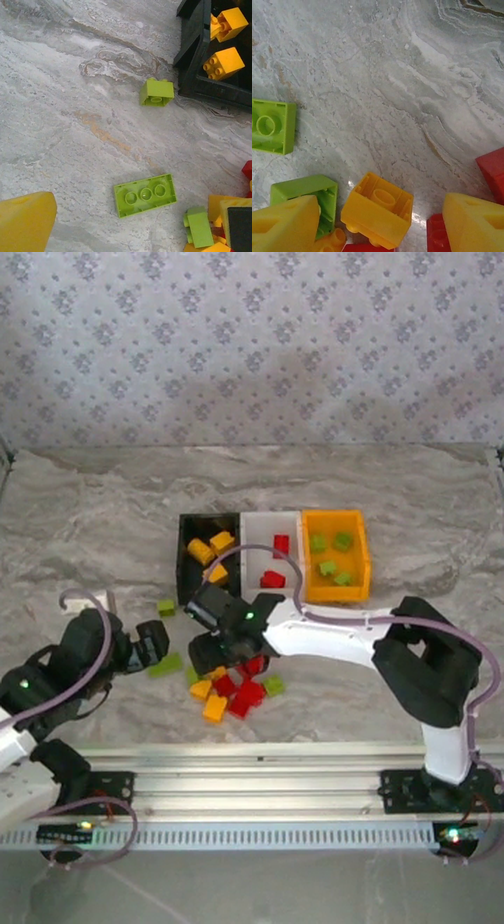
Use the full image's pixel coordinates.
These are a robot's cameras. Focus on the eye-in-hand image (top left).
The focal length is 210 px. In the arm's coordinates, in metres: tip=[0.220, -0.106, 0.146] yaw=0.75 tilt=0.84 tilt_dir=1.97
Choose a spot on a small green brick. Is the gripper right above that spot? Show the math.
Small green brick: pixel (157, 92)
Where the gripper would land: (111, 199)
Offset right in the picture: about 0.036 m
Offset up in the picture: about 0.112 m
Picture right, in the arm's axes = (cos(yaw), sin(yaw)) = (cos(0.75), sin(0.75)) = (0.732, 0.682)
Picture up, in the arm's axes = (-sin(yaw), cos(yaw)) = (-0.682, 0.732)
Move = offset right * picture right + offset up * picture up = 0.036 * (0.732, 0.682) + 0.112 * (-0.682, 0.732) = (-0.050, 0.107) m
Goal = tip + move = (0.220, -0.106) + (-0.050, 0.107) = (0.170, 0.001) m
Length of the move = sqrt((-0.050)^2 + 0.107^2) = 0.118 m
Lined up (within 0.02 m)? 0.118 >= 0.02, so no
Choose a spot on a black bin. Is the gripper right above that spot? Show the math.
Black bin: pixel (190, 63)
Where the gripper would land: (111, 199)
Offset right in the picture: about 0.073 m
Offset up in the picture: about 0.150 m
Picture right, in the arm's axes = (cos(yaw), sin(yaw)) = (cos(0.75), sin(0.75)) = (0.732, 0.682)
Picture up, in the arm's axes = (-sin(yaw), cos(yaw)) = (-0.682, 0.732)
Move = offset right * picture right + offset up * picture up = 0.073 * (0.732, 0.682) + 0.150 * (-0.682, 0.732) = (-0.049, 0.160) m
Goal = tip + move = (0.220, -0.106) + (-0.049, 0.160) = (0.171, 0.054) m
Length of the move = sqrt((-0.049)^2 + 0.160^2) = 0.167 m
Lined up (within 0.02 m)? 0.167 >= 0.02, so no
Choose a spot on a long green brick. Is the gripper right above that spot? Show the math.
Long green brick: pixel (145, 194)
Where the gripper would land: (111, 199)
Offset right in the picture: about 0.034 m
Offset up in the picture: about 0.004 m
Picture right, in the arm's axes = (cos(yaw), sin(yaw)) = (cos(0.75), sin(0.75)) = (0.732, 0.682)
Picture up, in the arm's axes = (-sin(yaw), cos(yaw)) = (-0.682, 0.732)
Move = offset right * picture right + offset up * picture up = 0.034 * (0.732, 0.682) + 0.004 * (-0.682, 0.732) = (0.022, 0.026) m
Goal = tip + move = (0.220, -0.106) + (0.022, 0.026) = (0.242, -0.080) m
Length of the move = sqrt(0.022^2 + 0.026^2) = 0.034 m
Lined up (within 0.02 m)? 0.034 >= 0.02, so no
